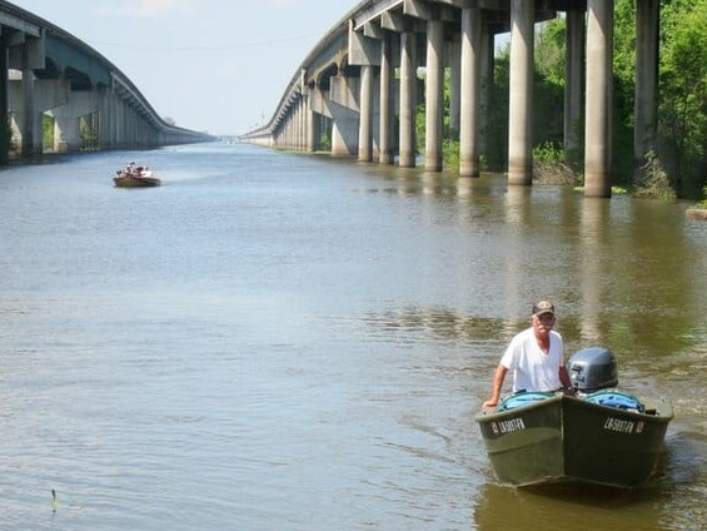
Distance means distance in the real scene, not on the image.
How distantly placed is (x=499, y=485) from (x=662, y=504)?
4.93ft

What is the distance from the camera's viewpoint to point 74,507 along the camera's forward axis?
44.6ft

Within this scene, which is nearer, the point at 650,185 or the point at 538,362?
the point at 538,362

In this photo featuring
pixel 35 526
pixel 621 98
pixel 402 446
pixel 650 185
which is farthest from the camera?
pixel 621 98

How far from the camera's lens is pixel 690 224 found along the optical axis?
149ft

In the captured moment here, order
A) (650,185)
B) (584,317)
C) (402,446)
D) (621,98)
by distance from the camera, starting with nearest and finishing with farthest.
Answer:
1. (402,446)
2. (584,317)
3. (650,185)
4. (621,98)

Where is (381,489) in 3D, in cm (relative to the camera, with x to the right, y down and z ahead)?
(25, 202, 1440)

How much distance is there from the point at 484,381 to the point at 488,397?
1.07 metres

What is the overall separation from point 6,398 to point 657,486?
7.85m

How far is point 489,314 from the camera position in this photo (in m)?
26.1

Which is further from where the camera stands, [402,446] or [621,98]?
[621,98]

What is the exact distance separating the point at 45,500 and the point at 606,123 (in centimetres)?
4816

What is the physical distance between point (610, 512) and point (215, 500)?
11.2 ft

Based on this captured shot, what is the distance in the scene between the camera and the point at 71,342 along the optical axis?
22935 mm

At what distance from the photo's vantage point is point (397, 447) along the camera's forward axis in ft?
52.8

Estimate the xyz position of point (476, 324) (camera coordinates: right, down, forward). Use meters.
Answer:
(1.92, 0.93, 24.95)

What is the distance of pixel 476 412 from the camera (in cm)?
1783

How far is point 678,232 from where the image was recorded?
141ft

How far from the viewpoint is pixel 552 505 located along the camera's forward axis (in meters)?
13.9

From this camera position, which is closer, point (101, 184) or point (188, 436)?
point (188, 436)

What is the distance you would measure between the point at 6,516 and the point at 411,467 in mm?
3960

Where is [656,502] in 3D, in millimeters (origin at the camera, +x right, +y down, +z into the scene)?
(2664, 2086, 14031)

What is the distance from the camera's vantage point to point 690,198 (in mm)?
60288
